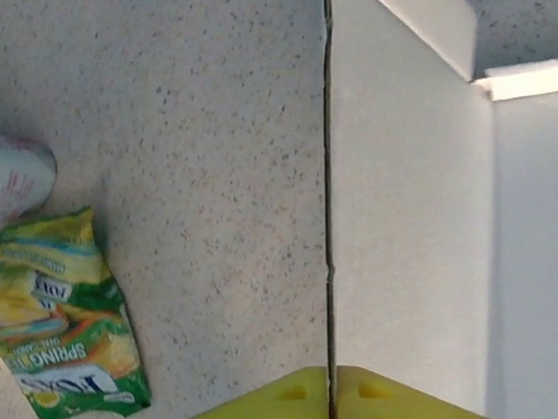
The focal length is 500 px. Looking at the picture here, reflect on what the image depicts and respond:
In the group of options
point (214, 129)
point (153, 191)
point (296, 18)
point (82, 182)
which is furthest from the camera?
point (82, 182)

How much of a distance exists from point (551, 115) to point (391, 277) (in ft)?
0.367

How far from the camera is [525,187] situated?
0.229m

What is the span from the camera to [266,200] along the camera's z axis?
30.5 cm

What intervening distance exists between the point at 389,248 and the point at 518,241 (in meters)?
0.064

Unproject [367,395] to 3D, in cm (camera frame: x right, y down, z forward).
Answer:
(1.5, 3.1, 8.0)

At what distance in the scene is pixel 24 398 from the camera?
0.441m

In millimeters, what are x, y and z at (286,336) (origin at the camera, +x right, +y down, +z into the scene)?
(5, 78, 306)

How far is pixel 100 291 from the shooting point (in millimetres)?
354

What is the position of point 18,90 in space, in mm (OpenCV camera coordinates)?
(-204, -94, 410)

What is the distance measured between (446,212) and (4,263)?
29.7 cm

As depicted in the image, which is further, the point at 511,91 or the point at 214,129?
the point at 214,129

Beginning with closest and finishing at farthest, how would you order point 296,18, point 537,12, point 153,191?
point 537,12
point 296,18
point 153,191

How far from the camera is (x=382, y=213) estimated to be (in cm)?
25.7

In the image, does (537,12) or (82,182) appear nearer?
(537,12)

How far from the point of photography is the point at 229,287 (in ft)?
1.063

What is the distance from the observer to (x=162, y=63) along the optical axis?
33.6cm

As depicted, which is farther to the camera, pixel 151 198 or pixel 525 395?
pixel 151 198

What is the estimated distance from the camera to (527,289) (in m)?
0.233

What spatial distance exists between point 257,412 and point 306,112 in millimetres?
230

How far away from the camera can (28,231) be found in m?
0.366

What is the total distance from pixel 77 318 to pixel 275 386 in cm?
30.1

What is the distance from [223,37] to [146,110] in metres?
0.077
